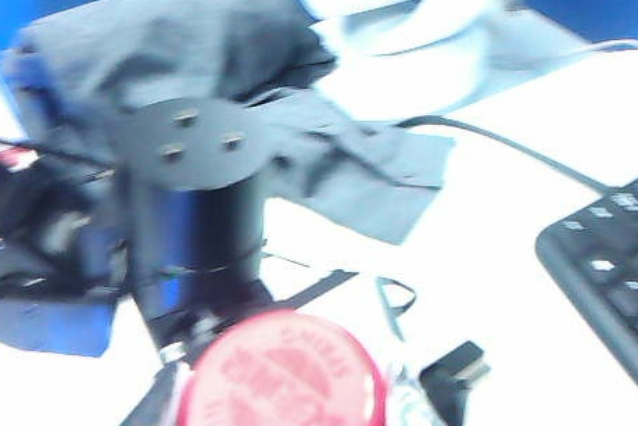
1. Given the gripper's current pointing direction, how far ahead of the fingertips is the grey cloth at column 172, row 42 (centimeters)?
37.5 cm
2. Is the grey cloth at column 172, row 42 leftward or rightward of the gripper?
Left
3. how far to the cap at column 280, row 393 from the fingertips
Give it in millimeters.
8 mm
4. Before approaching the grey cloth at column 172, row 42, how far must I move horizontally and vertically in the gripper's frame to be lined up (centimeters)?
Left 12.9 cm / down 11.5 cm
